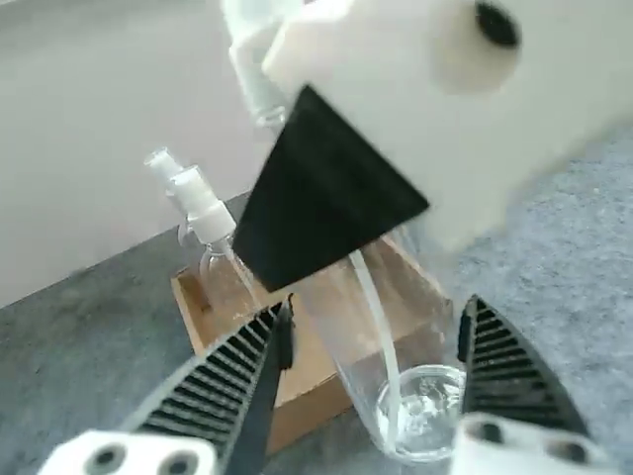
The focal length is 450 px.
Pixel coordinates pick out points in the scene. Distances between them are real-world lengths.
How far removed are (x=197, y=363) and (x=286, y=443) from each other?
0.619 ft

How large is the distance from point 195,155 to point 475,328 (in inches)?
16.68

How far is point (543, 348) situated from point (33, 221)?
44.9cm

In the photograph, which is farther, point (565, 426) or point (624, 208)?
point (624, 208)

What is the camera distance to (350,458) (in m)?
0.25

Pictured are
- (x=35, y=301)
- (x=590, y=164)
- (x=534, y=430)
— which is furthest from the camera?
(x=35, y=301)

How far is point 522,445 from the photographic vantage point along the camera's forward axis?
7.3 centimetres

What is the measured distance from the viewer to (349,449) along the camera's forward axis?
25.5cm

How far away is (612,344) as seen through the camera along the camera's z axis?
0.851 feet

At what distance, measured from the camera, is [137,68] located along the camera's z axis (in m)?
0.42

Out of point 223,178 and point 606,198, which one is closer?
point 606,198

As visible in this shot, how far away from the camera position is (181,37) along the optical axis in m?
0.42

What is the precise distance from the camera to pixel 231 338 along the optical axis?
0.11m

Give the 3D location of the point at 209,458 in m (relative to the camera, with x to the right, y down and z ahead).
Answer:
(-0.017, 0.035, 0.071)

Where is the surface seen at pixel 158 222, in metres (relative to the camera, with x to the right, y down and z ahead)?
(-0.175, -0.016, 0.497)

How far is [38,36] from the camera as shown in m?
0.37

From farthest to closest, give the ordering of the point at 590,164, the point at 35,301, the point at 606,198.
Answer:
the point at 35,301
the point at 590,164
the point at 606,198

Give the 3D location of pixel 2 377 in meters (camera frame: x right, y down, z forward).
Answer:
(-0.268, 0.120, 0.381)

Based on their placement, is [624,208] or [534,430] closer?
[534,430]

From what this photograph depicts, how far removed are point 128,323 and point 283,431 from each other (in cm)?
20.8

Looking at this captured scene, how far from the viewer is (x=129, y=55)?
0.41 meters

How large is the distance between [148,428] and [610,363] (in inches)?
10.30

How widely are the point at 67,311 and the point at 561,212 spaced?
45.4 cm
